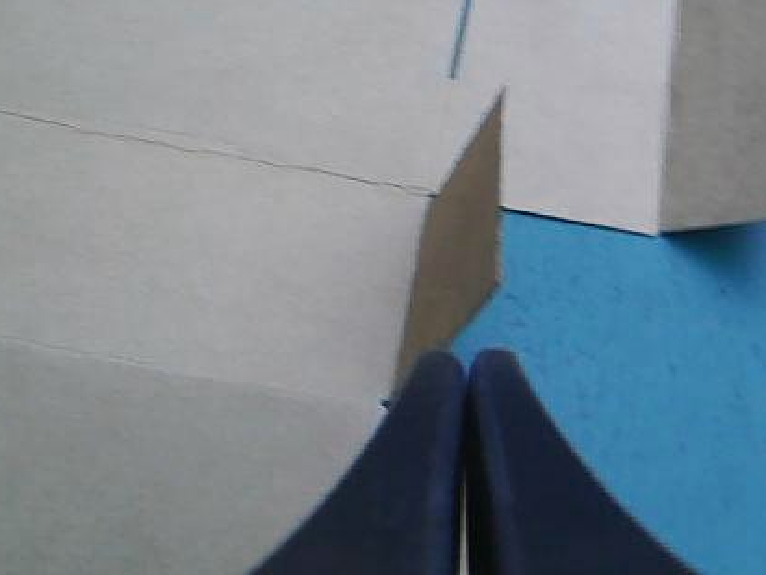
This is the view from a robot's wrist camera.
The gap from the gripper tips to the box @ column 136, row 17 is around 13.8 inches.
